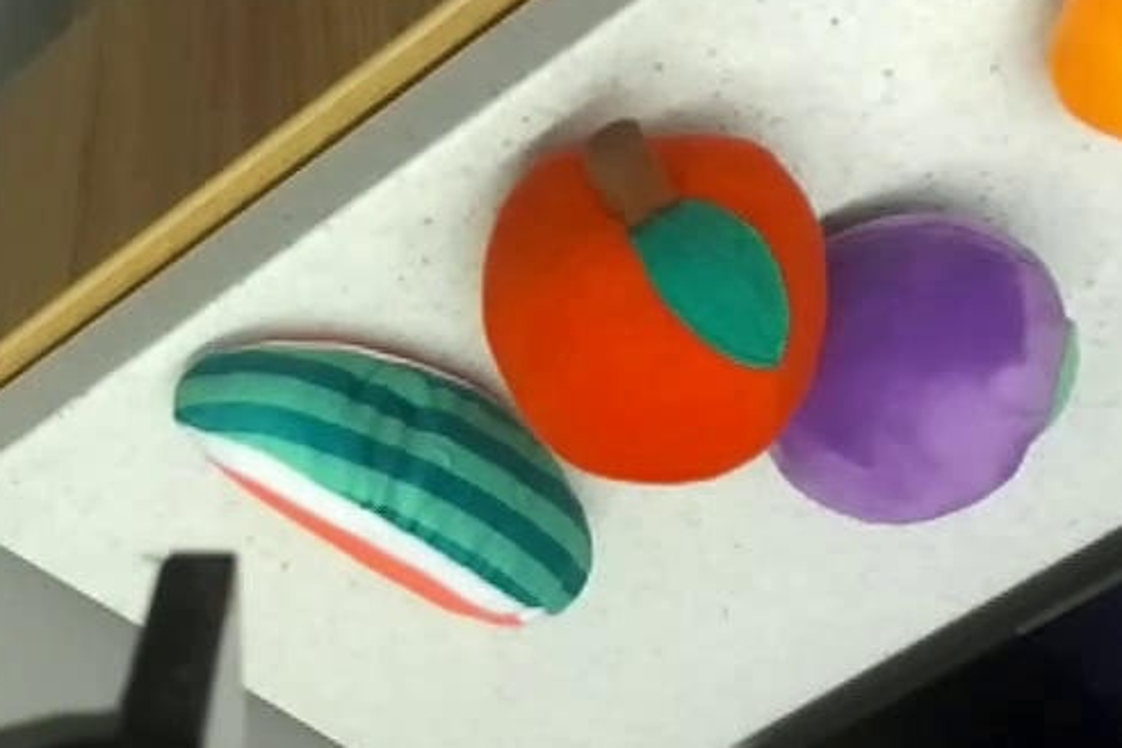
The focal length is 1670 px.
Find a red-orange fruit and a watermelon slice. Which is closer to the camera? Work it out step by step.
Red-orange fruit: pixel (646, 356), depth ~ 35.5 cm
Watermelon slice: pixel (388, 477), depth ~ 43.6 cm
Depths: 35.5 < 43.6
Closer: red-orange fruit
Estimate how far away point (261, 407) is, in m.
0.440
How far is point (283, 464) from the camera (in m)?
0.439
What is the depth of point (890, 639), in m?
0.545
